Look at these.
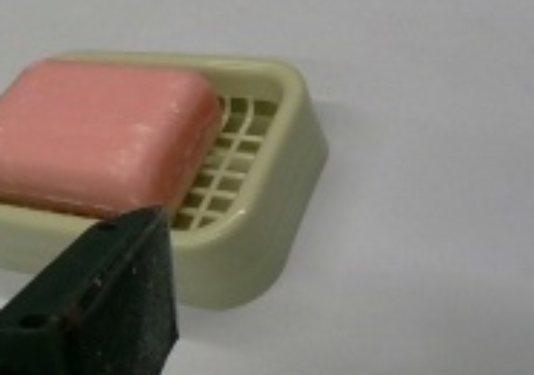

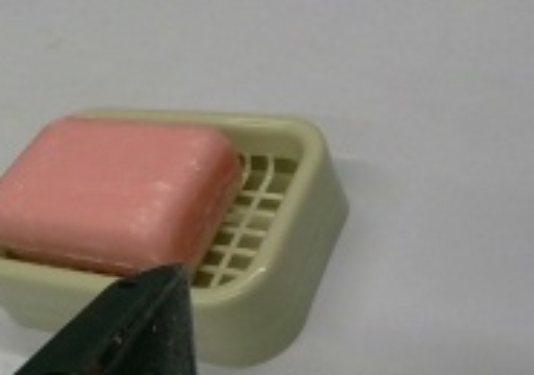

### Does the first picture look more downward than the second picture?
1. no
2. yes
2

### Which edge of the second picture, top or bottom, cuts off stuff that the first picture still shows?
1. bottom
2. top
1

